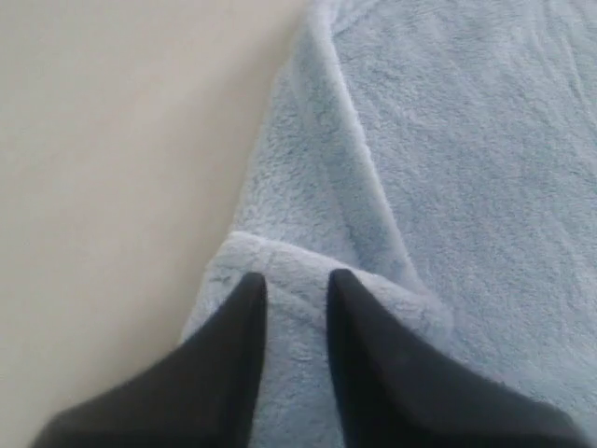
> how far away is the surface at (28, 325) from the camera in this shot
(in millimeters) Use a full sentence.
From where the picture was taken, the surface at (28, 325) is about 160 millimeters away.
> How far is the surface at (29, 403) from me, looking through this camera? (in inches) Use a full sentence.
The surface at (29, 403) appears at a camera distance of 6.1 inches.
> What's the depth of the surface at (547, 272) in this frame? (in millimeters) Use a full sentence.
In camera coordinates, the surface at (547, 272) has a depth of 204 millimeters.
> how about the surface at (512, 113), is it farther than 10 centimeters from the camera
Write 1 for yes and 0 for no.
1
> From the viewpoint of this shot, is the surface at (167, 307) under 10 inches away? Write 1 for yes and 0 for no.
1
